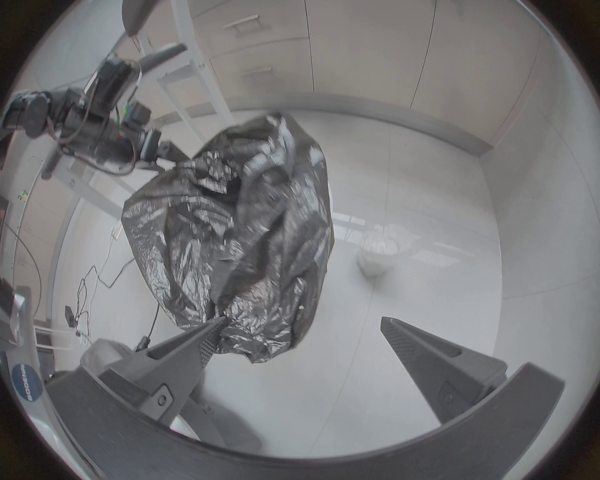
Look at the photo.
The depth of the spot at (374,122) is 22.3 in.
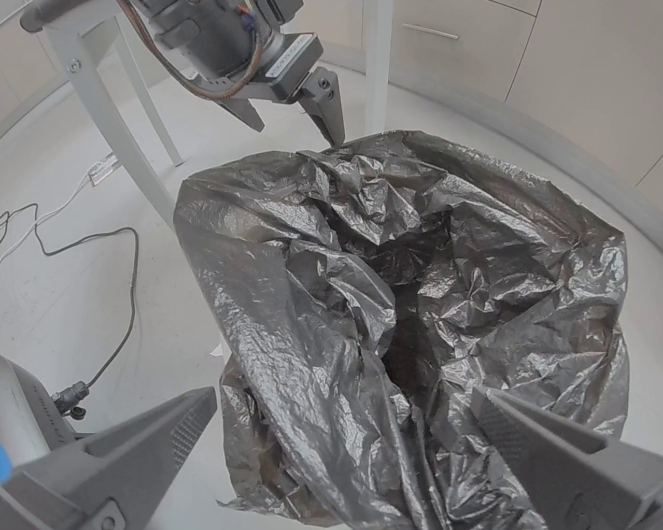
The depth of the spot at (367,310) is 5.9 in.
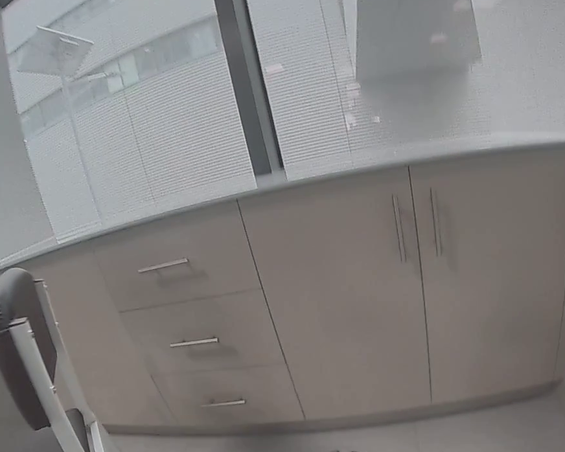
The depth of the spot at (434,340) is 29.6 in.
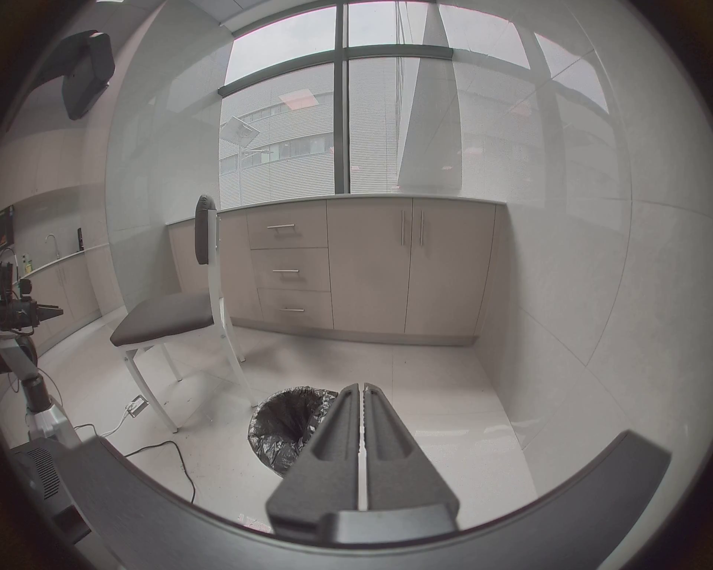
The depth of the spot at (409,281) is 34.5 in.
